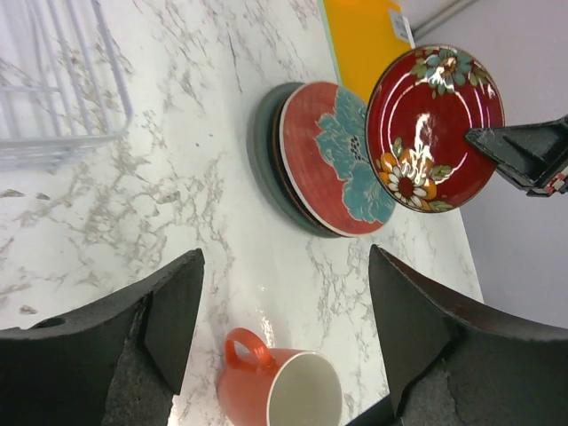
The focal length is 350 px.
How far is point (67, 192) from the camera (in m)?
0.295
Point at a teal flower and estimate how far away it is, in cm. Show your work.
Pixel: (340, 141)
Edges: (334, 102), (370, 222)
Span in pixels = √((370 − 334)² + (222 − 102)²) = 125 px
Actual span ≈ 17.6 cm
Distance from the camera = focal length × actual span / span in pixels = 350 × 17.6 / 125 = 49.3 cm
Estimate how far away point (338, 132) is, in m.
0.491
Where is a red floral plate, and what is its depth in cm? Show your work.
Pixel: (437, 93)
Edges: (435, 46), (435, 211)
Span in pixels = 211 − 46 = 165 px
Actual span ≈ 15.6 cm
Distance from the camera = focal length × actual span / span in pixels = 350 × 15.6 / 165 = 33.1 cm
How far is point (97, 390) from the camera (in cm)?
6.8
